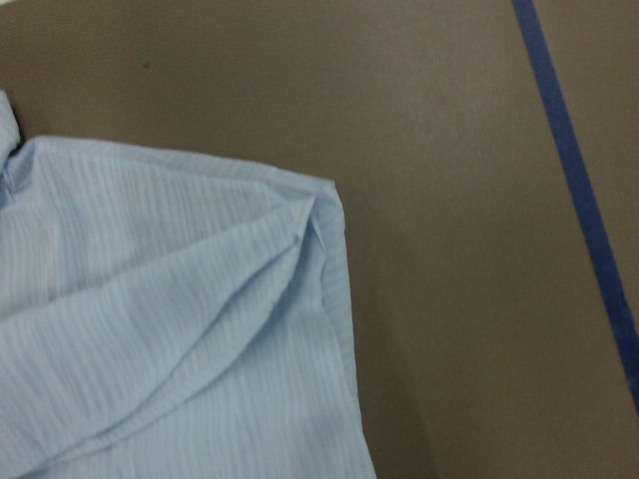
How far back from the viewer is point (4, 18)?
0.30 meters

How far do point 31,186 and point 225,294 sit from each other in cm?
14.2

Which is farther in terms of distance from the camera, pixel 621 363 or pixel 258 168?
pixel 258 168

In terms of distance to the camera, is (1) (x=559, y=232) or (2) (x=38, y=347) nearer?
(1) (x=559, y=232)

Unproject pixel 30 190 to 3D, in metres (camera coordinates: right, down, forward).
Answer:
(-0.174, -0.029, 0.276)

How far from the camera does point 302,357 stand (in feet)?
0.73

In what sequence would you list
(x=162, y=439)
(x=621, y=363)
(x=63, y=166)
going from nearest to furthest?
(x=621, y=363) < (x=162, y=439) < (x=63, y=166)

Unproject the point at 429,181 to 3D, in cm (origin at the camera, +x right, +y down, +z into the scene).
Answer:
(5.6, -2.9, 23.5)

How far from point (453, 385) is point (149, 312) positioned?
0.528 ft

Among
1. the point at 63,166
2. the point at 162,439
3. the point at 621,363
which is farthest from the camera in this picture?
the point at 63,166

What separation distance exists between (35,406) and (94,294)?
0.224 ft

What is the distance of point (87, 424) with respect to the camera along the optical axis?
244 millimetres

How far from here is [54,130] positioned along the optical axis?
0.28 m

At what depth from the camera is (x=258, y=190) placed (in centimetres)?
25.0

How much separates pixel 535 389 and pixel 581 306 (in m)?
0.04

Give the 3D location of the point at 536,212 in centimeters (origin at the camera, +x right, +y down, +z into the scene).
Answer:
(10.5, -1.3, 22.4)

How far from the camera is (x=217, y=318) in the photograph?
0.791 ft

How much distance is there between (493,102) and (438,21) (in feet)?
0.18

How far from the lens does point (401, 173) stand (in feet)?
0.78

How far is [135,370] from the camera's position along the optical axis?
0.803 ft

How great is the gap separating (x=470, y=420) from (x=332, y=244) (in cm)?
10.4

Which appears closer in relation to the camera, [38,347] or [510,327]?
[510,327]

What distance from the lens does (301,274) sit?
0.751 feet
